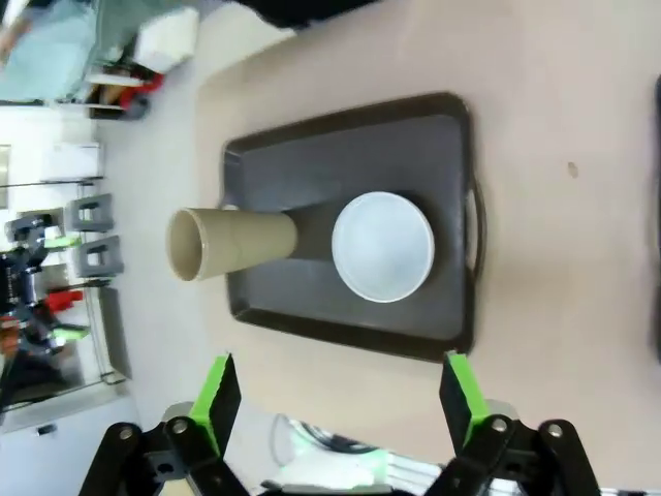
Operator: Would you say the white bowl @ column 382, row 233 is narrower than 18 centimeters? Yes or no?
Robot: yes
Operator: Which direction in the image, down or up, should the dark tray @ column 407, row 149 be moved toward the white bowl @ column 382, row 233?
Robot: down
